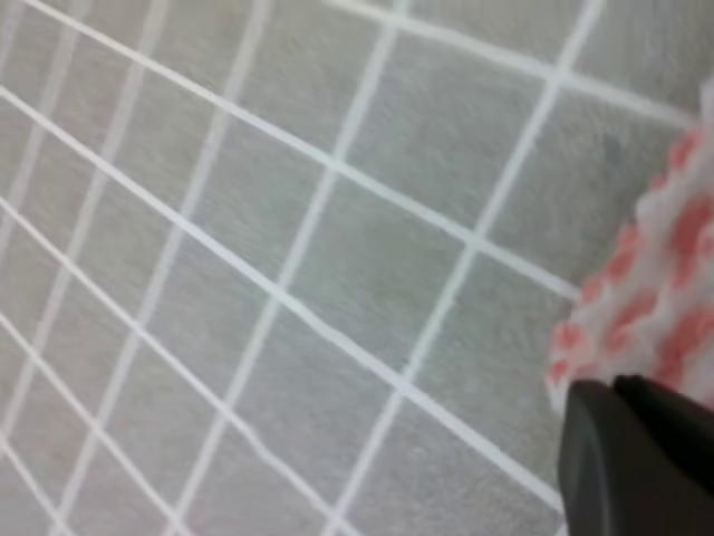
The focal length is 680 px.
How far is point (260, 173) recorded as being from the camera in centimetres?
19.6

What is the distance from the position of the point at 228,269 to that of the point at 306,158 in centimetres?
4.1

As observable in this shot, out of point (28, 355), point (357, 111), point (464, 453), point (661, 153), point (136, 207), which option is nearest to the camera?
point (661, 153)

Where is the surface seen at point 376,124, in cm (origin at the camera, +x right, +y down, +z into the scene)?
(0.8, -4.2, 17.4)

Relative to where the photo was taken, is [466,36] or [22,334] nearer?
[466,36]

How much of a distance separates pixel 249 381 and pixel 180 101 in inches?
3.66

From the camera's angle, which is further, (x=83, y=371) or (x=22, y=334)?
(x=22, y=334)

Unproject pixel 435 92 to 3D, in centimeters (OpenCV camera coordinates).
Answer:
(2.2, -4.7, 16.5)

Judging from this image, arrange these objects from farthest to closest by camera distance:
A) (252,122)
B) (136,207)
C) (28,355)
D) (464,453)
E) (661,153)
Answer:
(28,355)
(136,207)
(252,122)
(464,453)
(661,153)

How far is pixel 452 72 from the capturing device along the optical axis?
16.2 cm

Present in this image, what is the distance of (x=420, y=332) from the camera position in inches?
6.46

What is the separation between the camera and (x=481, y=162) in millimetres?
157

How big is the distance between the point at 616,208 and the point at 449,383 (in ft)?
0.175

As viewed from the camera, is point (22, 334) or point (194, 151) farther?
point (22, 334)

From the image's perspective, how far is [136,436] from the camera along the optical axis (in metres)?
0.220

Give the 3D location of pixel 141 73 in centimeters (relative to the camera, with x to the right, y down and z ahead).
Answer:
(-6.9, -7.2, 23.0)

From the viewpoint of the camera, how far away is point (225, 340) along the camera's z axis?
0.200 m

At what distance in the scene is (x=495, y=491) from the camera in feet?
0.496

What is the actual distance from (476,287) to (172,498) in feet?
0.385

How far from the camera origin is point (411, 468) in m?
0.163

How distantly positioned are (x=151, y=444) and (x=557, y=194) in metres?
0.145

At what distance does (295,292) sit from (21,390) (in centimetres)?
13.6

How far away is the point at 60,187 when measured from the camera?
0.254 meters
